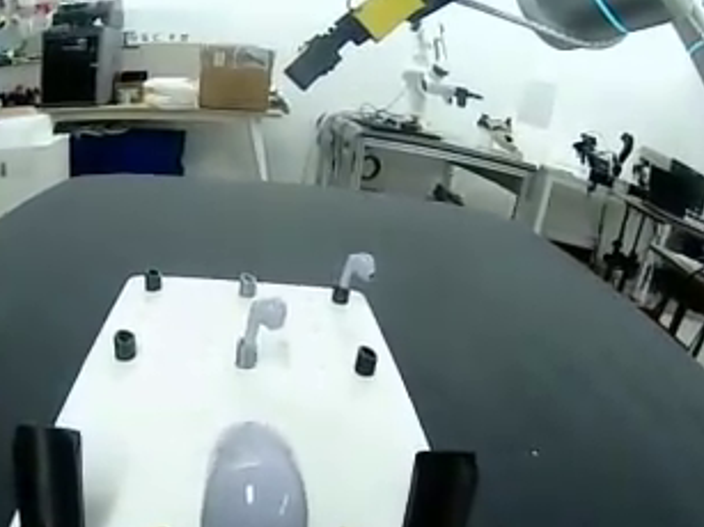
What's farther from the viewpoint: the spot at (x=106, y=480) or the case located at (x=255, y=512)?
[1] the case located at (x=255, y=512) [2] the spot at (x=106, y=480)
2

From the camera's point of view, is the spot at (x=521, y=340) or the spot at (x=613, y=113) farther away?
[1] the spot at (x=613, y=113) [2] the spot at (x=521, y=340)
1

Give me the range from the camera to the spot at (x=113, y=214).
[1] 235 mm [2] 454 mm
2

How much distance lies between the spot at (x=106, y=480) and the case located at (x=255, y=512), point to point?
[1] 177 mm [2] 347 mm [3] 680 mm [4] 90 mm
4

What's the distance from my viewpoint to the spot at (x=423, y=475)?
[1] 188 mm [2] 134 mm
2

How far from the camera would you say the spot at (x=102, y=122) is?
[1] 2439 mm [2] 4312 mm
1

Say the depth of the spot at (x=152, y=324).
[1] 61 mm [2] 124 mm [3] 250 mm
3

